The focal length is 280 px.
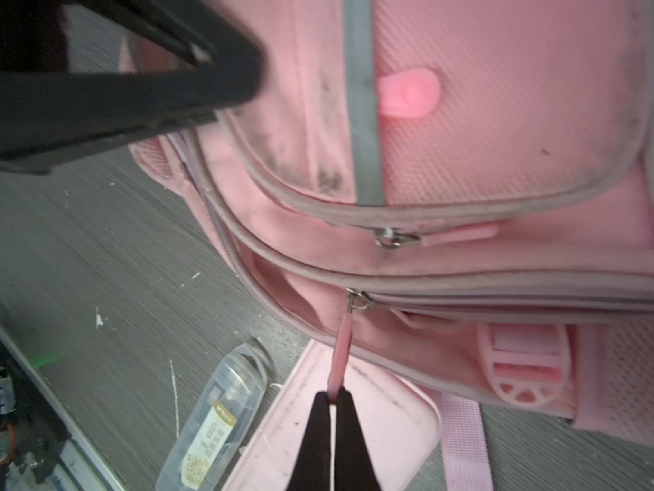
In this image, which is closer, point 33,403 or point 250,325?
point 250,325

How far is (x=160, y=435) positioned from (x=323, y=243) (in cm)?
26.3

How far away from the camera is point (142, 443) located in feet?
0.845

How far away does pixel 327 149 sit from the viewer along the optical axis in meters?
0.090

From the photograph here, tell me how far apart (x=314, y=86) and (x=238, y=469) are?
223 millimetres

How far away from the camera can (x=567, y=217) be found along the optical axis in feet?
0.271

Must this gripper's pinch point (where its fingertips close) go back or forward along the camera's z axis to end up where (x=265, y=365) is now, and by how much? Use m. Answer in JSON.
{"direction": "forward", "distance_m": 0.123}

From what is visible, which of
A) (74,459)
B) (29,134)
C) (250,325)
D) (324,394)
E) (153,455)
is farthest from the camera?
(74,459)

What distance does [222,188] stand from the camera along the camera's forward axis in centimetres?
11.5

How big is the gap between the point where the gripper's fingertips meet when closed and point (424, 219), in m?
0.066

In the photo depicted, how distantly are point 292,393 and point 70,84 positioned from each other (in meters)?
0.171

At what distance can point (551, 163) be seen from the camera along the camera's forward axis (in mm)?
76

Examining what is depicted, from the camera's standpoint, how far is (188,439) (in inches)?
8.52

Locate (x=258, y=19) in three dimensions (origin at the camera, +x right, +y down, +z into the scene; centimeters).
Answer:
(-2.2, -6.8, 9.0)

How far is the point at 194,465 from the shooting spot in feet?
0.699

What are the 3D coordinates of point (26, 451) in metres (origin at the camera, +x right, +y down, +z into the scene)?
(-0.323, 0.208, 0.302)

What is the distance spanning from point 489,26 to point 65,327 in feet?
1.364

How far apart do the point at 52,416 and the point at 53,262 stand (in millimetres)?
153

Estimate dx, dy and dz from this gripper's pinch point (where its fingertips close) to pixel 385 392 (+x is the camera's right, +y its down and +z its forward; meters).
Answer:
(0.032, 0.028, 0.062)

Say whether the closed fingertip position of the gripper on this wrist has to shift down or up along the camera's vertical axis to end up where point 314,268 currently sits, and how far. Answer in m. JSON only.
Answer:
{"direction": "up", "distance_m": 0.042}

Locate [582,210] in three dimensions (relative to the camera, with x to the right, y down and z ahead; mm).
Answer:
(78, -10, 81)

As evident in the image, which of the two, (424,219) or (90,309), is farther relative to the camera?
(90,309)

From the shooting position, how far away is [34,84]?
0.062 m

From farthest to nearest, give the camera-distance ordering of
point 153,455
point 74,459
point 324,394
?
point 74,459 → point 153,455 → point 324,394

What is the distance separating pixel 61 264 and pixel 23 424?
0.169m

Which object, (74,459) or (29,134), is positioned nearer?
(29,134)

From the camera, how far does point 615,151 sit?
0.074m
